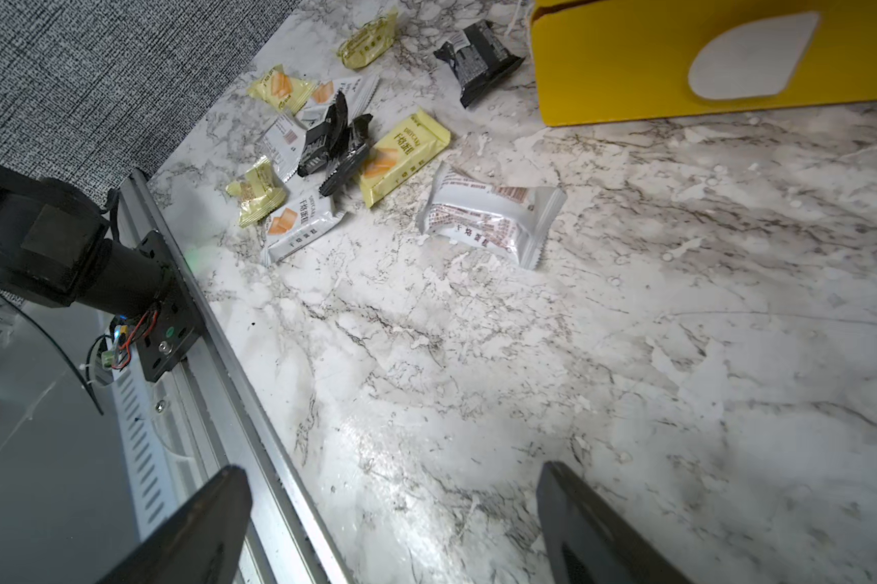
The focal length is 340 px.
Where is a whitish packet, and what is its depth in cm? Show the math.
Location: (502, 219)
Edge pixels: (431, 190), (548, 230)
Size in the image = sqrt((548 - 431)**2 + (230 - 190)**2) = 124 px
Physical size ~ 8.2 cm
Depth = focal length * physical size / size in the image = 340 * 8.2 / 124 = 22.5 cm
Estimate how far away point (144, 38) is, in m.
0.51
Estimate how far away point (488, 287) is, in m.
0.22
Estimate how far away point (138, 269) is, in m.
0.34
